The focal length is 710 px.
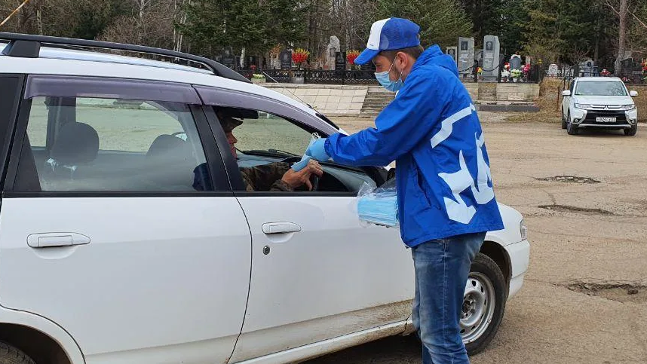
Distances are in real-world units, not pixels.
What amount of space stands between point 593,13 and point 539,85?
21.6 meters

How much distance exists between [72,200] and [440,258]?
1467 millimetres

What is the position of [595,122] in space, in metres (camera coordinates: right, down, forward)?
(7.71, -1.69, 19.67)

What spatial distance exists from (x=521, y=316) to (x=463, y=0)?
5486 cm

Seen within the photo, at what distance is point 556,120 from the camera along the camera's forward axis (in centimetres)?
2579

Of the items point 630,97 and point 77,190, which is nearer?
point 77,190

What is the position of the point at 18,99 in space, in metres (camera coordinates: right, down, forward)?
(-1.16, -0.31, 2.74)

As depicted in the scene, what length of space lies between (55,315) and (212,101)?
1.17 metres

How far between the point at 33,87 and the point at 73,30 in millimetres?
52625

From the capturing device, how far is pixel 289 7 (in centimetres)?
4453

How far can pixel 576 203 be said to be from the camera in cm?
955

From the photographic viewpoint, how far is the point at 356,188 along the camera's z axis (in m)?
3.81

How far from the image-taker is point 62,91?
2.88 metres

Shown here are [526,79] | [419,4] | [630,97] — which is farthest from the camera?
[419,4]

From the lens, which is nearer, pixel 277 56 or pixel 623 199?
pixel 623 199

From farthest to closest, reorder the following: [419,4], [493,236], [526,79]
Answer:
[419,4] → [526,79] → [493,236]

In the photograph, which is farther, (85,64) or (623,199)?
(623,199)

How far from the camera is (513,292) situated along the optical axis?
15.2 ft

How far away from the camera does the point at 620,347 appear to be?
180 inches

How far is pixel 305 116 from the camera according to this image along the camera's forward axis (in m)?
3.71

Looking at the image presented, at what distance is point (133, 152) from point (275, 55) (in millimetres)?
47418

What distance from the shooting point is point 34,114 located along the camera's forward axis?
9.14 ft

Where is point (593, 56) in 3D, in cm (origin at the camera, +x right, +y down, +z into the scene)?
(2029, -939, 5188)
